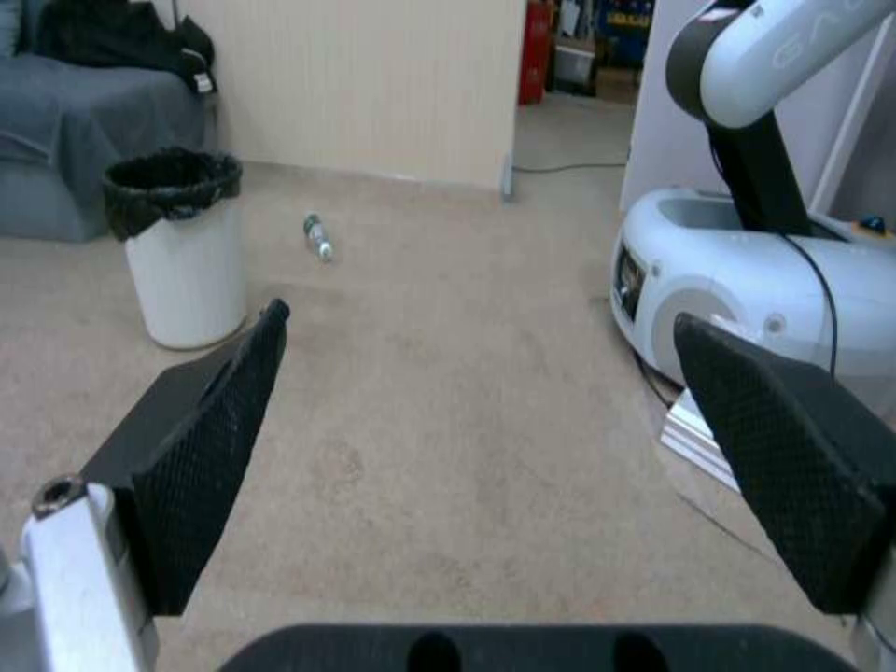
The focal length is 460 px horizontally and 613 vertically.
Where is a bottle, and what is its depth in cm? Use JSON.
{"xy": [315, 234], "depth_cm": 131.6}
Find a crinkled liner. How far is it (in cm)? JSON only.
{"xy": [147, 197], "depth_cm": 79.4}
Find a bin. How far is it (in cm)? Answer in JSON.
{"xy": [173, 211], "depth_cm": 81.2}
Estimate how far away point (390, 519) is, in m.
0.68
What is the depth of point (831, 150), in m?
1.58
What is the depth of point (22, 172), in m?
1.19
